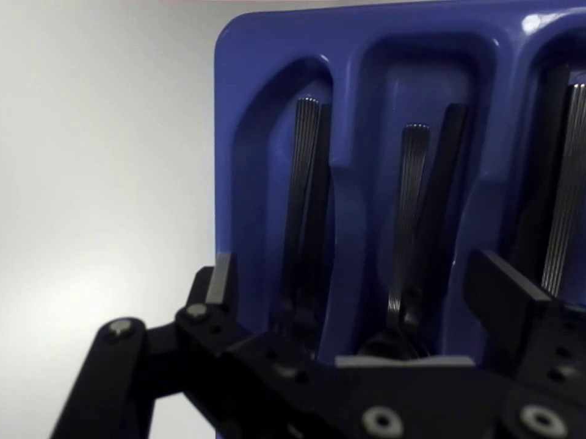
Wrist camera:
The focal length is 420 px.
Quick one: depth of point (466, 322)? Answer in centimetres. About 23.7 centimetres
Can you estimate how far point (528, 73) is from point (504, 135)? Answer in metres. About 0.026 metres
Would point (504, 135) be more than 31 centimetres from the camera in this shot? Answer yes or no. No
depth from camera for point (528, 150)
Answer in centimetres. About 21.0 centimetres
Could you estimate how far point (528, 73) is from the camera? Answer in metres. About 0.178 metres
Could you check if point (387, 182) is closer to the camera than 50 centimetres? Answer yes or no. Yes
